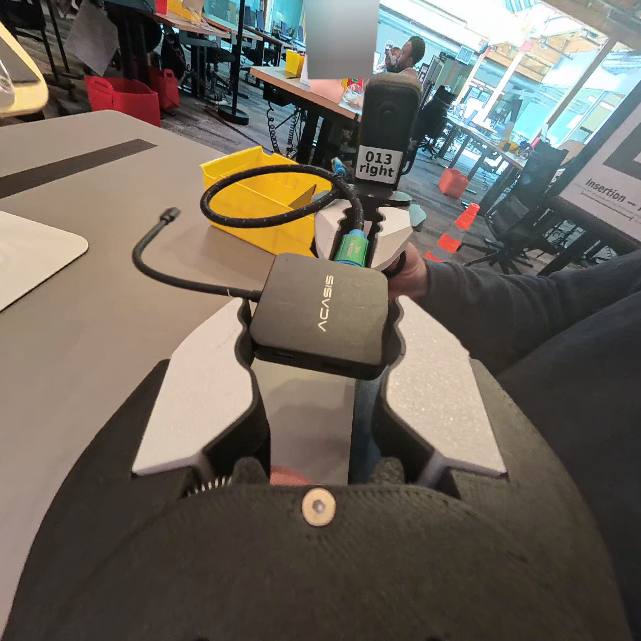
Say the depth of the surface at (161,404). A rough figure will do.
Close to 3 in.
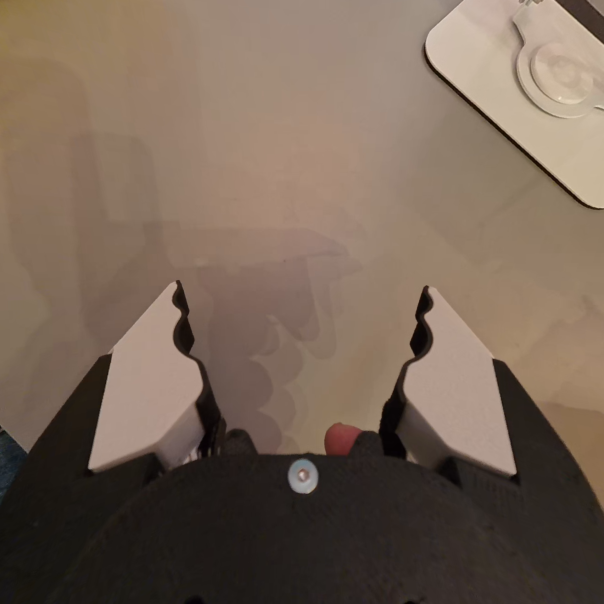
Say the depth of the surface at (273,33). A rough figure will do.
Close to 8 in.
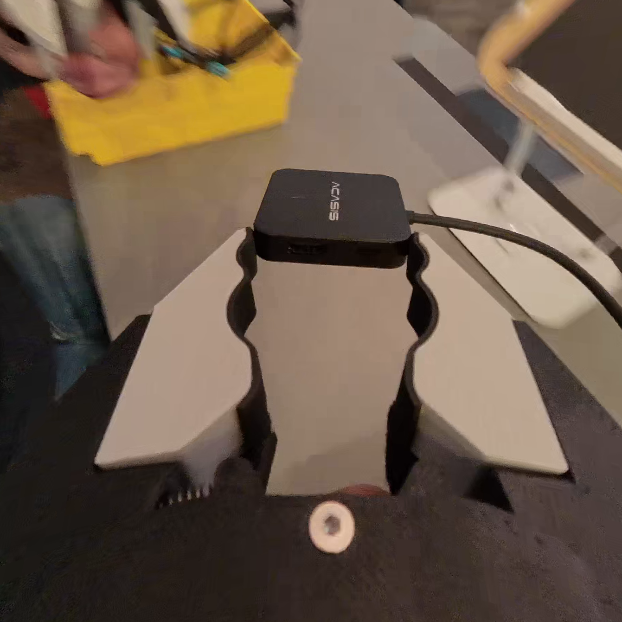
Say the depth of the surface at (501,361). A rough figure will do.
Close to 3 in.
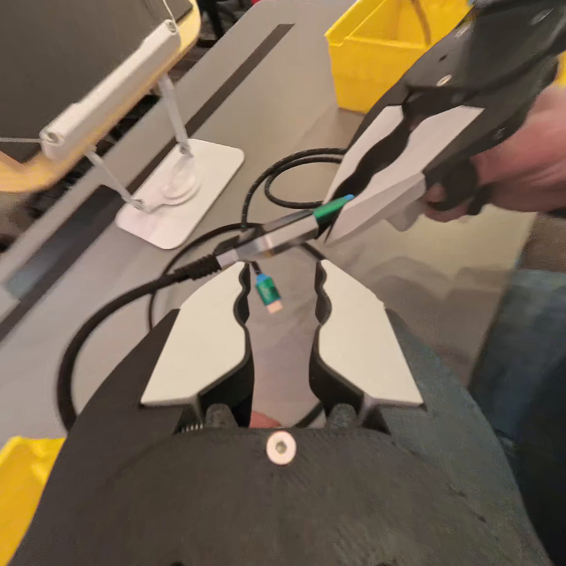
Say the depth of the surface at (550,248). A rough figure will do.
Close to 36 in.
